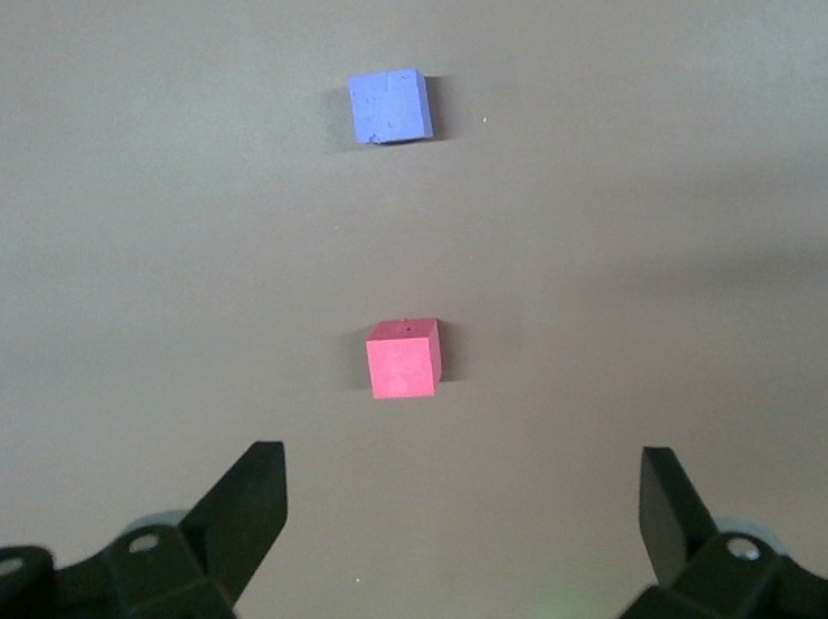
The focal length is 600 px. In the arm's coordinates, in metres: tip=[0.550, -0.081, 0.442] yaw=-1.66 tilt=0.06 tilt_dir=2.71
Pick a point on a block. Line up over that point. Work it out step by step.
Block: pixel (401, 348)
Where the gripper would land: (500, 251)
Error right in the image ≈ -0.095 m
Error up in the image ≈ -0.083 m
Image right, in the arm's axes = (cos(yaw), sin(yaw)) = (cos(-1.66), sin(-1.66)) = (-0.089, -0.996)
Image up, in the arm's axes = (-sin(yaw), cos(yaw)) = (0.996, -0.089)
Move = error right * image right + error up * image up = -0.095 * (-0.089, -0.996) + (-0.083) * (0.996, -0.089) = (-0.074, 0.102) m
New position = tip + move = (0.550, -0.081) + (-0.074, 0.102) = (0.476, 0.021) m
Distance to move = sqrt((-0.074)^2 + 0.102^2) = 0.126 m
Lined up to begin with (within 0.02 m)? 0.126 >= 0.02, so no
